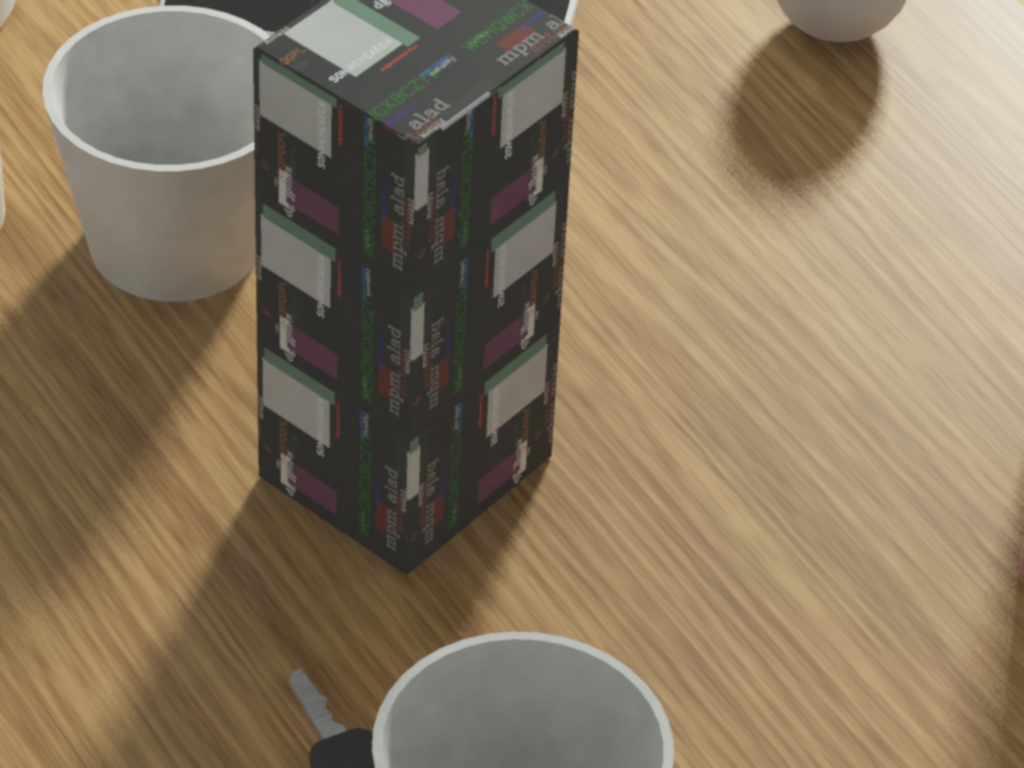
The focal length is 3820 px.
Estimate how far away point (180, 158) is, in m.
1.42
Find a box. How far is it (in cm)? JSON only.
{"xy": [410, 259], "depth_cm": 119.4}
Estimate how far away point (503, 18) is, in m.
1.20
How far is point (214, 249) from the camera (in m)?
1.37
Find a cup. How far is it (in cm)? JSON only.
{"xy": [160, 116], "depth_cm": 141.1}
